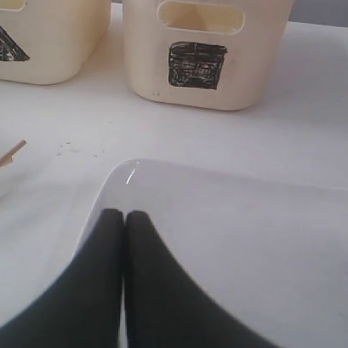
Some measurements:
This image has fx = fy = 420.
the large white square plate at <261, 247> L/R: right
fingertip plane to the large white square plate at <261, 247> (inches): 6.5
